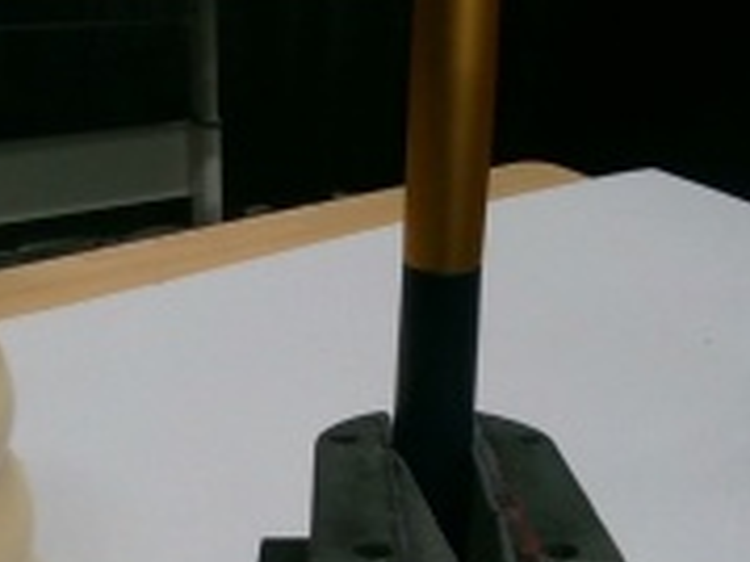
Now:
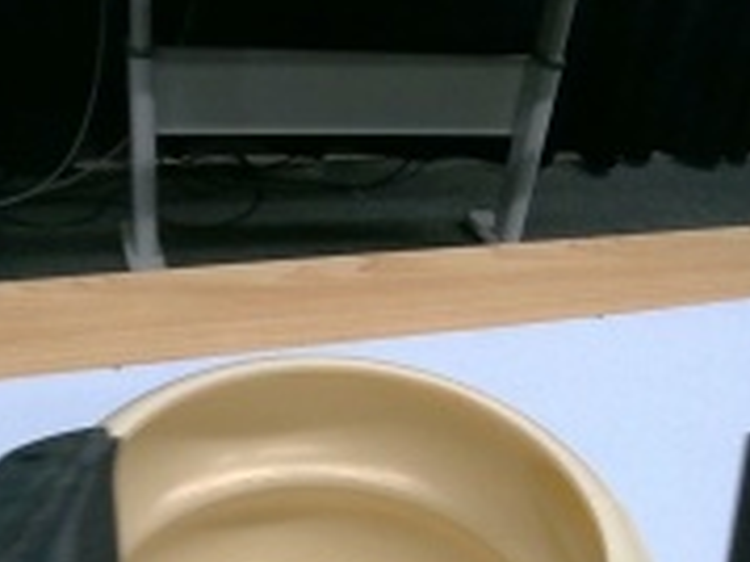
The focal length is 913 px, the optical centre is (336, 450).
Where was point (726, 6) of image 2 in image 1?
[361, 56]
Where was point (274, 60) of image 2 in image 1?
out of view
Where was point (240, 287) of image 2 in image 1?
out of view
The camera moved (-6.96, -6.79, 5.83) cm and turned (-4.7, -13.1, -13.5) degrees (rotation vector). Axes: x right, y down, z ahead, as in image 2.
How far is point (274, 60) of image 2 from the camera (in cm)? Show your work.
In image 1: out of view, so can't triangulate
Depth ≈ 152.5 cm
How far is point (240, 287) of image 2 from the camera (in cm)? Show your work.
In image 1: out of view, so can't triangulate
Depth ≈ 40.7 cm
